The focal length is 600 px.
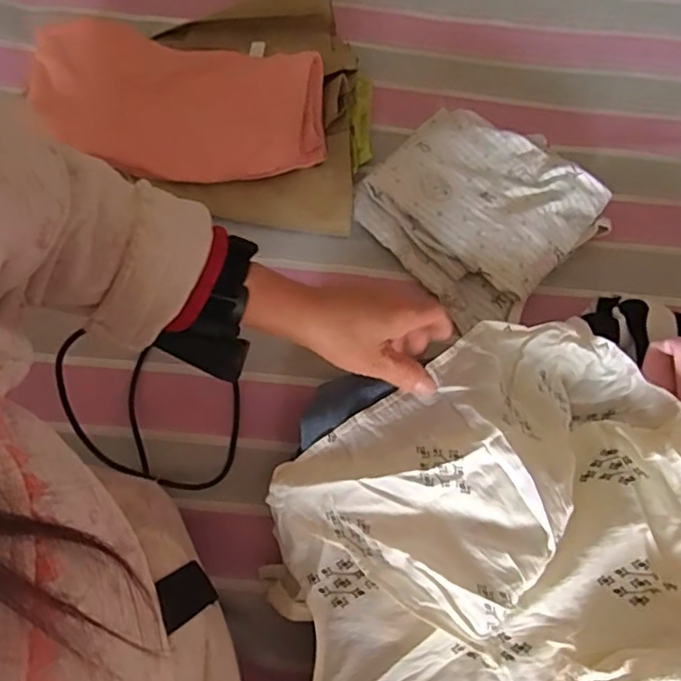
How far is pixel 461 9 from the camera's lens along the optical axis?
781 mm

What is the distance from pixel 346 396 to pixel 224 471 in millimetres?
142

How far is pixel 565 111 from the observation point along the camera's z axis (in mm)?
731

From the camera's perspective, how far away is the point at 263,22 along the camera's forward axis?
69.5 cm

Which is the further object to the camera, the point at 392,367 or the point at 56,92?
the point at 56,92

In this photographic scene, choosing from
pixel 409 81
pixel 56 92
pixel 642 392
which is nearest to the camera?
pixel 642 392

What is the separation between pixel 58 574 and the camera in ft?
0.62

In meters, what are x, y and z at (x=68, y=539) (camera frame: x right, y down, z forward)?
(-0.090, 0.066, 0.195)

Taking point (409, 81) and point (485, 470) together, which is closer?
point (485, 470)

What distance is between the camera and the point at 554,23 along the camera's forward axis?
30.82 inches

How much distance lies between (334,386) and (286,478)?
8.8 centimetres

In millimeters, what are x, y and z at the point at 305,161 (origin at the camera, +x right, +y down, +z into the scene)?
(-36, -183, 620)

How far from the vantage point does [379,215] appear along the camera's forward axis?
624 millimetres

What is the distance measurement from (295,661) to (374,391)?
0.763ft

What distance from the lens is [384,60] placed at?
74.3cm

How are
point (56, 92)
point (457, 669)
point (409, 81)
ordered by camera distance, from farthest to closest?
point (409, 81) > point (56, 92) > point (457, 669)

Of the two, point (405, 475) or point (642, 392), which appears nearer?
point (405, 475)

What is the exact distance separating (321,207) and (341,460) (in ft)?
0.91

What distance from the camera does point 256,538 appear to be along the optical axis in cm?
52.2

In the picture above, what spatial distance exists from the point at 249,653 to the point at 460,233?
0.42 meters

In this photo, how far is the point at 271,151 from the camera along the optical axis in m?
0.61

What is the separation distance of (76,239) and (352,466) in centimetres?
25.7

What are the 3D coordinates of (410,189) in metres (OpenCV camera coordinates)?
(0.069, -0.148, 0.598)
